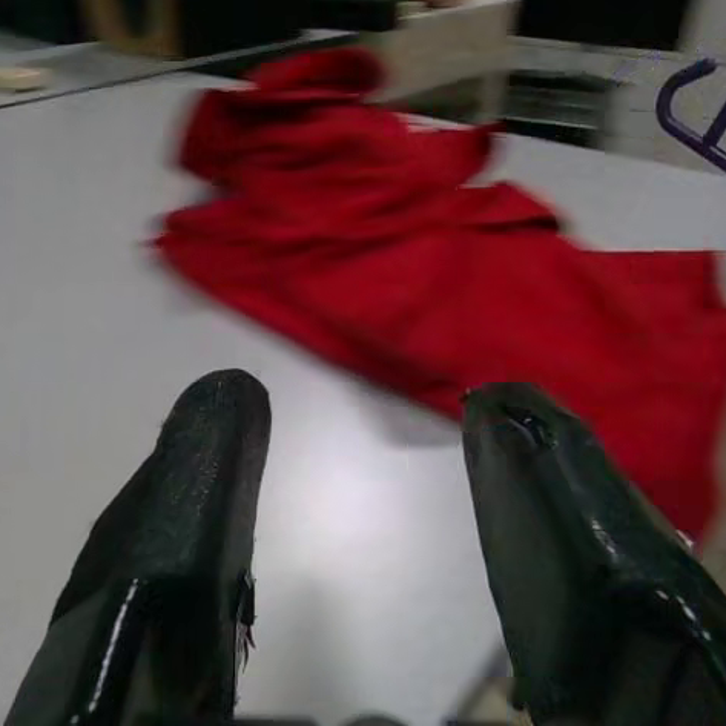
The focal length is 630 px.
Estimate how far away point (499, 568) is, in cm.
8.6
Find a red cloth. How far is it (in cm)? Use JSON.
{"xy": [346, 238], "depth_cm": 29.5}
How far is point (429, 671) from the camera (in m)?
0.161
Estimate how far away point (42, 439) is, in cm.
23.7
